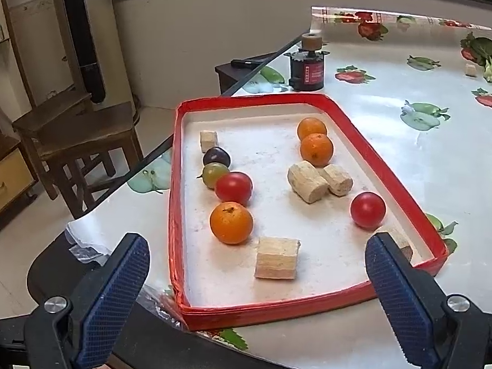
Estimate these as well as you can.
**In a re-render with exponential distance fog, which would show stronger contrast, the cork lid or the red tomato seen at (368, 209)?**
The red tomato

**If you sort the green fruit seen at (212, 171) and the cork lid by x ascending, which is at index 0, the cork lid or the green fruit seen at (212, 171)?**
The green fruit

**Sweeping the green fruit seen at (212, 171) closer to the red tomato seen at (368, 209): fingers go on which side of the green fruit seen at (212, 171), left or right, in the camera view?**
Left

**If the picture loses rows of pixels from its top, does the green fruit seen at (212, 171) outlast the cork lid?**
Yes

